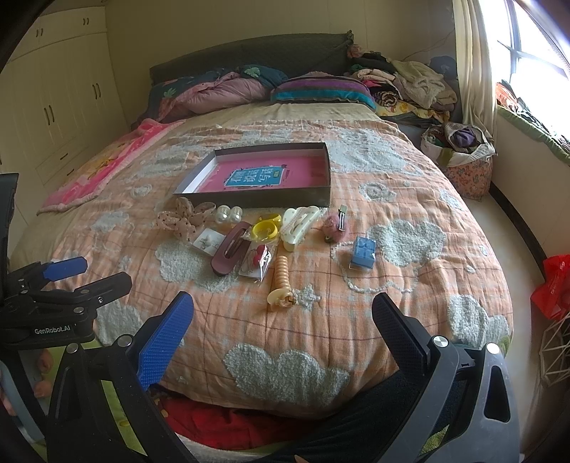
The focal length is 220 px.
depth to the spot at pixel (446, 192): 37.6 centimetres
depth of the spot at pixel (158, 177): 55.3 centimetres
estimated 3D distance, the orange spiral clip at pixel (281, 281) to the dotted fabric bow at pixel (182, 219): 19.5 centimetres
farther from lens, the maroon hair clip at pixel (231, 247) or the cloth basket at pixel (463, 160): The cloth basket
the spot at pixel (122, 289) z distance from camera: 13.3 centimetres
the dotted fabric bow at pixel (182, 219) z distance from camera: 33.2 centimetres
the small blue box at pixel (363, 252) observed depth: 27.2 centimetres
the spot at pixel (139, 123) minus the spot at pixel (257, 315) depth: 105.3 centimetres
